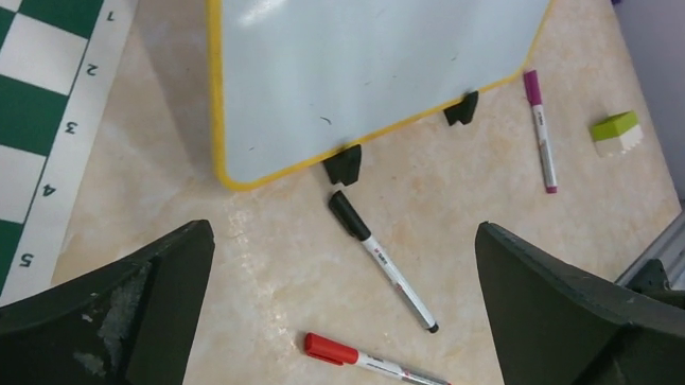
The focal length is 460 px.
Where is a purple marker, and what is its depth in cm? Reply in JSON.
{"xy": [530, 81], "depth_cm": 51.7}
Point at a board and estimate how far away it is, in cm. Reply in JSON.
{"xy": [374, 17], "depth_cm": 27.4}
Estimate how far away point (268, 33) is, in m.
0.228
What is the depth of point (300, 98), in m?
0.272
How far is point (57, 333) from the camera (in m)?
0.069
